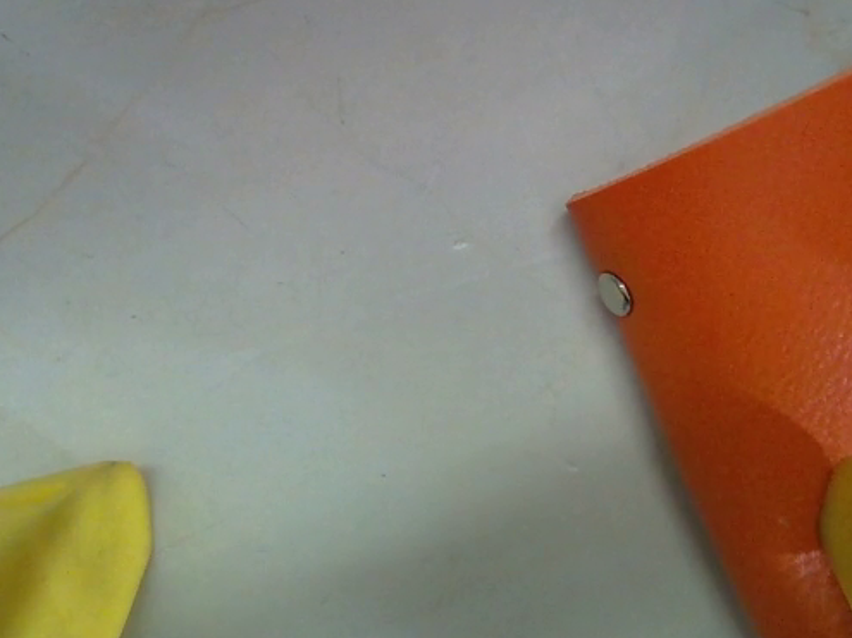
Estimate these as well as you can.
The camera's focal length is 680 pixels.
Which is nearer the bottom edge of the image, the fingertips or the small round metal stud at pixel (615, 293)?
The fingertips are nearer the bottom of the image than the small round metal stud at pixel (615, 293).
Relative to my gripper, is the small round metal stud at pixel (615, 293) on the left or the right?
Right!
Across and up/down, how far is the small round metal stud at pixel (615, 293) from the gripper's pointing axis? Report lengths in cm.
Move the gripper 1.7 centimeters right and 2.5 centimeters up.
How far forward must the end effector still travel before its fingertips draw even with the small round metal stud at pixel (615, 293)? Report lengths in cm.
That'd be 1.1 centimeters.
